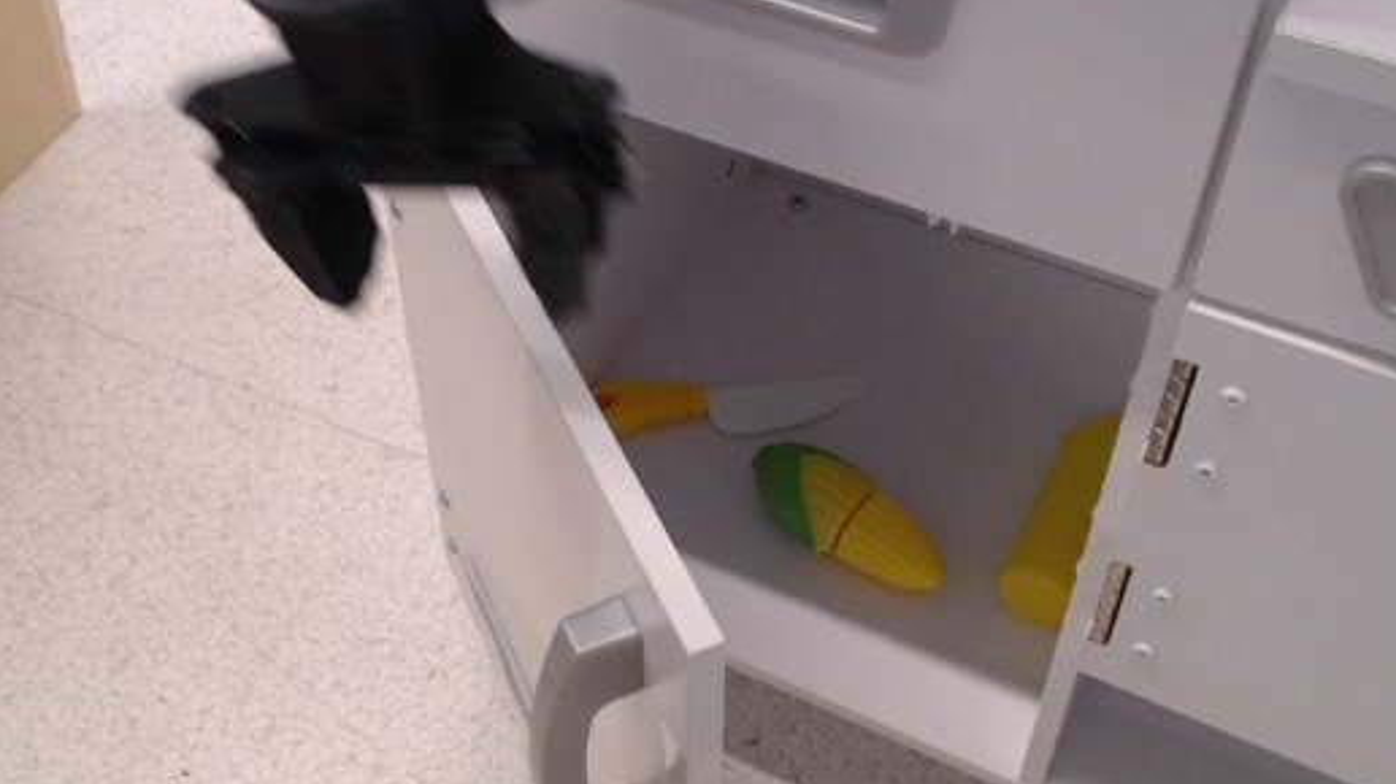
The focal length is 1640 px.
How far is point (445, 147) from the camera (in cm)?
37.5
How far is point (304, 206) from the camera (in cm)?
38.5
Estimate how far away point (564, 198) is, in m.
0.359
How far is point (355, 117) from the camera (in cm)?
35.4
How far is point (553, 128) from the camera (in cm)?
35.0
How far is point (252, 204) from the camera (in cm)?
38.1
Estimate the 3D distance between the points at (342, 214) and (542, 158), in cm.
6.9
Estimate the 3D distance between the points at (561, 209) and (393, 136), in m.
0.040
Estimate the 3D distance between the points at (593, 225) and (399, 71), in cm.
8.0
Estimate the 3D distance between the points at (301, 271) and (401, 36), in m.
0.089
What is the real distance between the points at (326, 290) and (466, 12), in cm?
8.3
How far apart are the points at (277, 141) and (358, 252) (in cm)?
4.7
